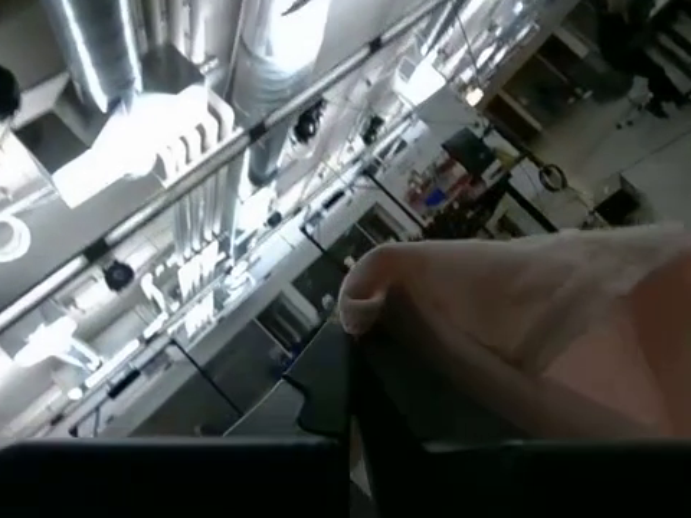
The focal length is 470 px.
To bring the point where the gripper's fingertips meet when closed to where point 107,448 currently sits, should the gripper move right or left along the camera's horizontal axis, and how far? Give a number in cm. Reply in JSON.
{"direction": "left", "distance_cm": 2.2}

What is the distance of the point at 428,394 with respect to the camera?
2.70 inches

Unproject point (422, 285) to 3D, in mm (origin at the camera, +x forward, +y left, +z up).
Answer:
(87, -14, -5)

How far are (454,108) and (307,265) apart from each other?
6.087 feet

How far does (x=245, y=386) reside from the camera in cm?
362.4

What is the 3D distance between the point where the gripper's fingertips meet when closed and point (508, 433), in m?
0.053

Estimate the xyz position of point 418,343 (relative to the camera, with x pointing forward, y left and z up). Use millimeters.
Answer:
(85, -13, -15)

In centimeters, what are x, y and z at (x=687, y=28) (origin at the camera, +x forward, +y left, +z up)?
(380.9, -268.6, 182.1)

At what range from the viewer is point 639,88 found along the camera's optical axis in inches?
154.81

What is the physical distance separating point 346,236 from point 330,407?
12.888 feet

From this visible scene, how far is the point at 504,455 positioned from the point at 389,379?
1.41 inches

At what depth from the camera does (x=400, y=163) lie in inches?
158.04

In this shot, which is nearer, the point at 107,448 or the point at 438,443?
the point at 107,448

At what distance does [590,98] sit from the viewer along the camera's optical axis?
3992 millimetres

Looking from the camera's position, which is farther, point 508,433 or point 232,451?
point 508,433

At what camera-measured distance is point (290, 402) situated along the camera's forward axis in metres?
0.065

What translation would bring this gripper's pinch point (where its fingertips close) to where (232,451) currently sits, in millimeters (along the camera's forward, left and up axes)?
(-75, 12, 5)

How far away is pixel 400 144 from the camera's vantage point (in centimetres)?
404.6

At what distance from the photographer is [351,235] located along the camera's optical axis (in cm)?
399.0

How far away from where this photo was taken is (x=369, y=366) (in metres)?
0.080

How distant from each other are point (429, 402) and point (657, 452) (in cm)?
3.3

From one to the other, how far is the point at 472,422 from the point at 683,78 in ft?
15.798
